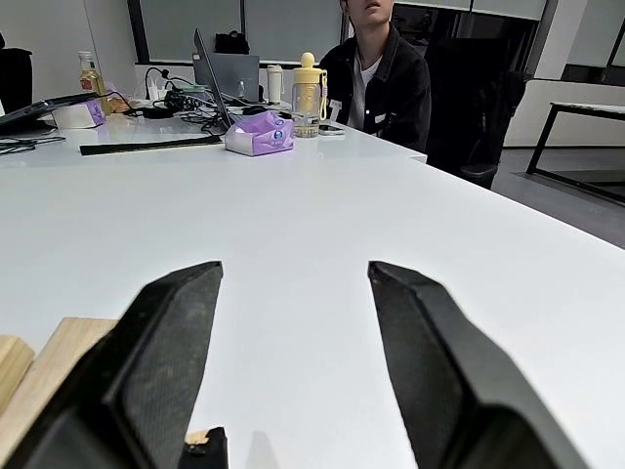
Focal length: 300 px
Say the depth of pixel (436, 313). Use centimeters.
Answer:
6.4cm
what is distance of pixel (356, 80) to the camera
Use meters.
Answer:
1.037m
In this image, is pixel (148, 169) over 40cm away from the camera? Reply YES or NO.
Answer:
YES
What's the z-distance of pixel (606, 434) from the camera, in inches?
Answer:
5.2in
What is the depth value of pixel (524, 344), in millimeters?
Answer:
178mm
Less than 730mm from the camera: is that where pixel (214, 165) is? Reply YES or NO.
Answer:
YES
